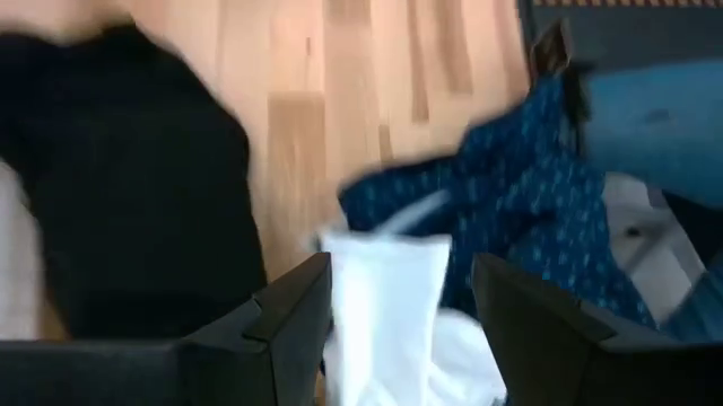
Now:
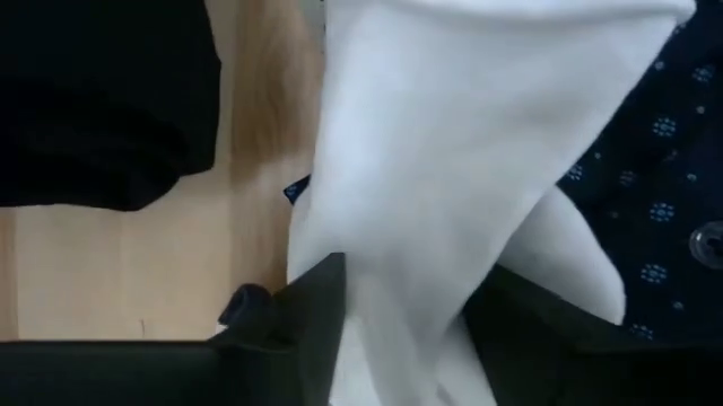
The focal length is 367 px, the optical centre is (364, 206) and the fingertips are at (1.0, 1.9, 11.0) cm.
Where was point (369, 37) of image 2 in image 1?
[352, 275]
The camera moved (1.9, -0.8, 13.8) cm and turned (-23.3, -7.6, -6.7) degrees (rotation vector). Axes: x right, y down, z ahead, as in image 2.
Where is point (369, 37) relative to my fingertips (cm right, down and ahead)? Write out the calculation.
In image 1: (352, 275)
Lens distortion: small
With the camera's turn undone = (352, 275) rotated by (23.3, 7.6, 6.7) degrees = (402, 125)
Parallax in y = 125 - 37 = 88 px
Pixels from centre = 125 - 206 = -81 px
Depth = (focal length * move down - pixels from centre * move ahead) / parallax = (367 * (-0.8) - (-81) * 13.8) / 88 = (-293.6 - (-1117.8)) / 88 = 824.2 / 88 = 9.4 cm
Right of the camera = (x - centre x) * depth / focal length = (369 - 364) * 9.4 / 367 = 0.1 cm
Down from the camera = (y - centre y) * depth / focal length = (37 - 206) * 9.4 / 367 = -4.3 cm
From the fingertips = (right, down, depth) - fingertips = (0.1, -4.3, 9.4) - (1.0, 1.9, 11.0) = (-0.9, -6.2, -1.6) cm
Between the fingers? no
